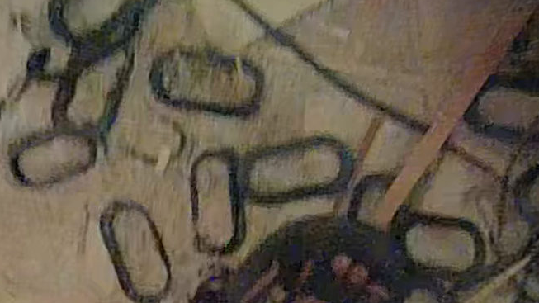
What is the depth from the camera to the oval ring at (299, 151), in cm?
54.2
